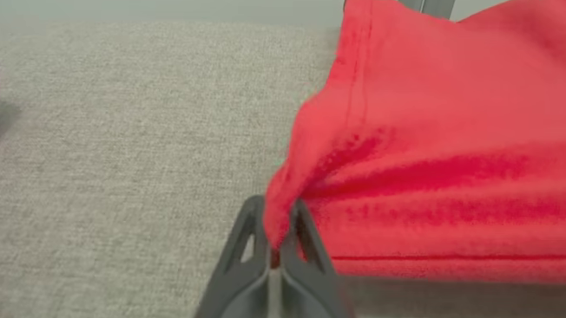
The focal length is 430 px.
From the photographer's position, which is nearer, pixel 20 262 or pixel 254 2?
pixel 20 262

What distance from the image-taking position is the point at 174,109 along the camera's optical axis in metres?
0.190

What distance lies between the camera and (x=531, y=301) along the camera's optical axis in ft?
0.390

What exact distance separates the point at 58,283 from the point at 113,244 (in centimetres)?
1.9

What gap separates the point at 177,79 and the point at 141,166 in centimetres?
6.9

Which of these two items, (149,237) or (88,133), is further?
(88,133)

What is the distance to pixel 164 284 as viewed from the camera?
0.391ft

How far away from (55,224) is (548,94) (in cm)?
19.6

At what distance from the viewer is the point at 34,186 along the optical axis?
14.9 cm

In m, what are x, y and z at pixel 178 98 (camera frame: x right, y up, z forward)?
(-0.049, 0.029, 0.197)

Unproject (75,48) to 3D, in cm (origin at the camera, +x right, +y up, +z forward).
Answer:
(-12.1, 6.6, 24.5)

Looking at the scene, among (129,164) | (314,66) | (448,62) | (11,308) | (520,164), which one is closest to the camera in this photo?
(11,308)

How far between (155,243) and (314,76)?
12.4 cm

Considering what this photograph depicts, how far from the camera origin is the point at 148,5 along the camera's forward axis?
1.940ft

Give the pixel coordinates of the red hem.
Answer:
(314, 158)

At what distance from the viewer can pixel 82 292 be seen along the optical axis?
4.59 inches

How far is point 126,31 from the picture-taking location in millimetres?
266

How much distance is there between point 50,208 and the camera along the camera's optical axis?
0.141 meters
